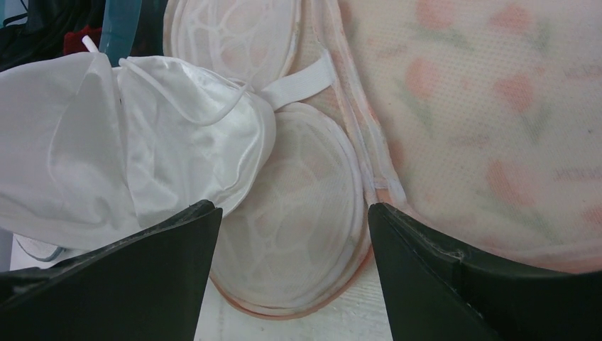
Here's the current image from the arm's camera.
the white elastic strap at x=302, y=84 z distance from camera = 23.2 centimetres
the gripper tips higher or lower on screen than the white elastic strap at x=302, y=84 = lower
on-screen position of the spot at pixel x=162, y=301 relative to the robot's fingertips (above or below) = below
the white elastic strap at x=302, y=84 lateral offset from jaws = 0.6 centimetres right
